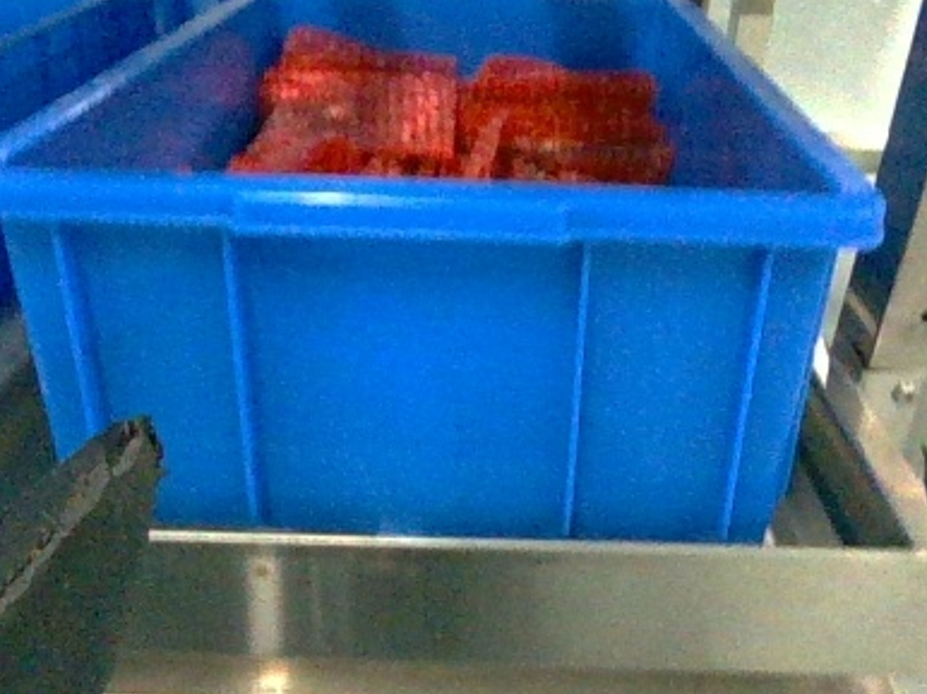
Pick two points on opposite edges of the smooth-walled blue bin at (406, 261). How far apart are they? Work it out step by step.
Physical span: about 31.4 cm
Opposite edges: (12, 256), (833, 268)
Apparent span = sqrt((833 - 12)^2 + (268 - 256)^2) = 821 px
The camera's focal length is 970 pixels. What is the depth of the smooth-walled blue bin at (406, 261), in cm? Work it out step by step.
Distance from the camera = focal length * physical span / apparent span = 970 * 31.4 / 821 = 37.1 cm
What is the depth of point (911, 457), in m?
0.520
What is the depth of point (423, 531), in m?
0.415
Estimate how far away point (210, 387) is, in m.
0.389
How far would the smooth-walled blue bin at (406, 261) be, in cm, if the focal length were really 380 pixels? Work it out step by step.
Distance from the camera = focal length * physical span / apparent span = 380 * 31.4 / 821 = 14.5 cm
